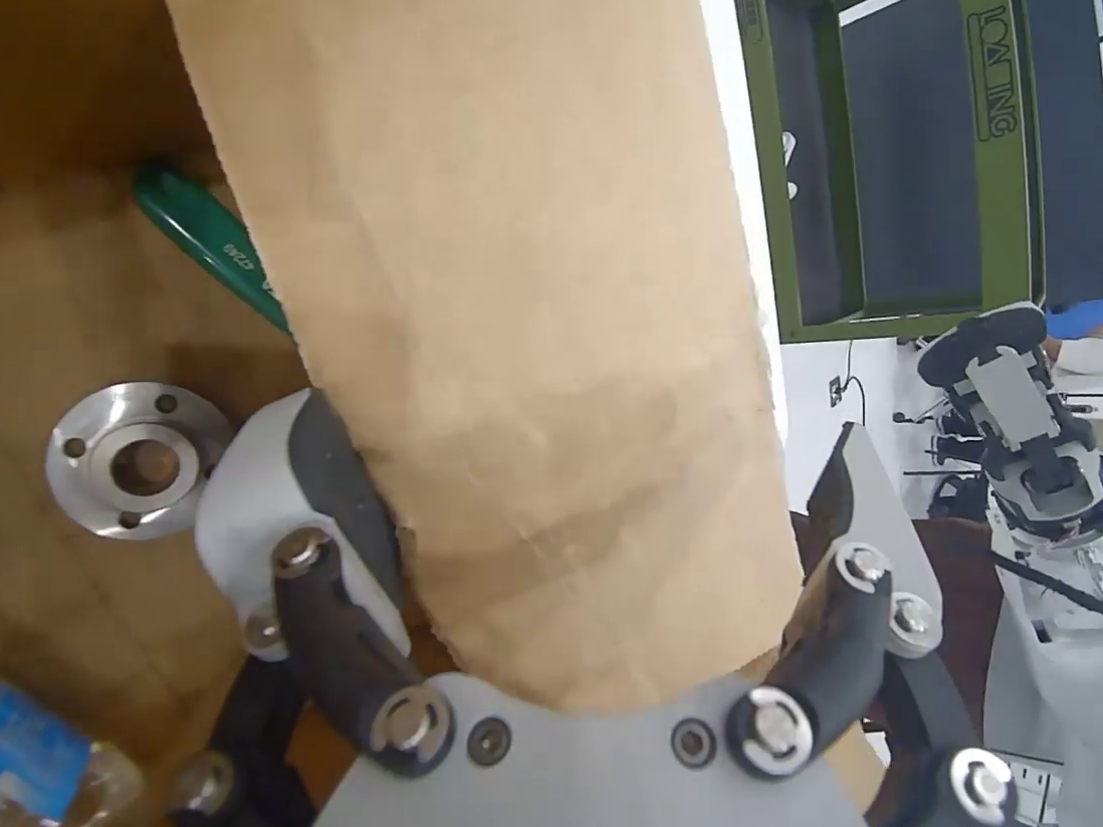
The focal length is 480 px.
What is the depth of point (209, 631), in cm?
17.9
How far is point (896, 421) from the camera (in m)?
2.59
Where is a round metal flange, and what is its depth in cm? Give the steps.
Pixel: (133, 455)
Edge pixels: (96, 534), (164, 385)
Span in the image = √((164 − 96)² + (534 − 385)²) = 164 px
Real span ≈ 5.6 cm
Depth = focal length × real span / span in the image = 480 × 5.6 / 164 = 16.4 cm
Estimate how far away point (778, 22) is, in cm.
83.3
